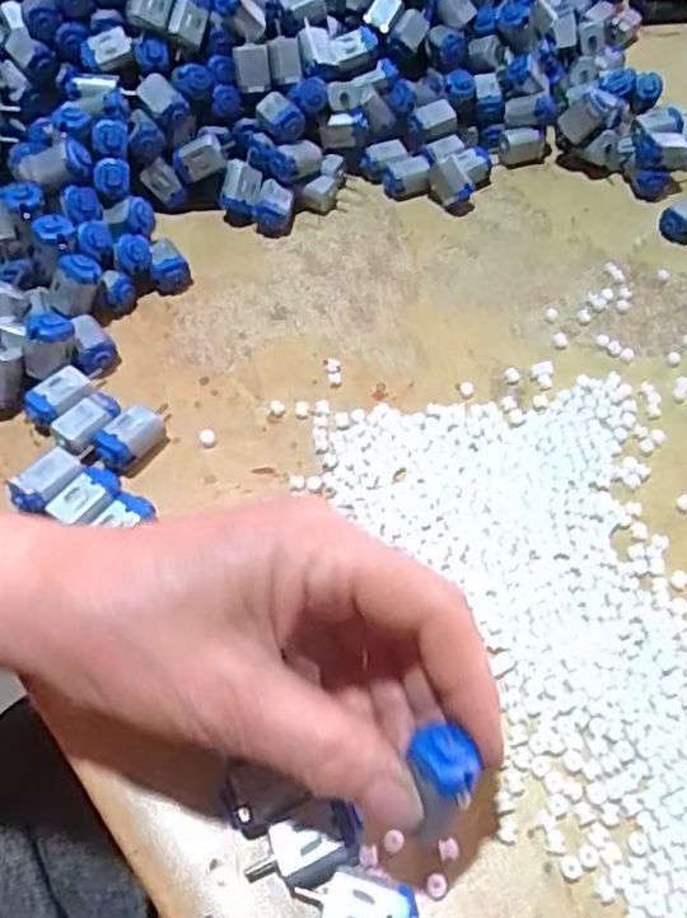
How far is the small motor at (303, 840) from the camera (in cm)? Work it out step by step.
Edges: (250, 882), (356, 813)
Actual size: about 3.9 cm
Apparent size = sqrt((356 - 250)^2 + (882 - 813)^2) = 126 px
Focal length: about 740 px
Depth = focal length * actual size / apparent size = 740 * 3.9 / 126 = 22.9 cm
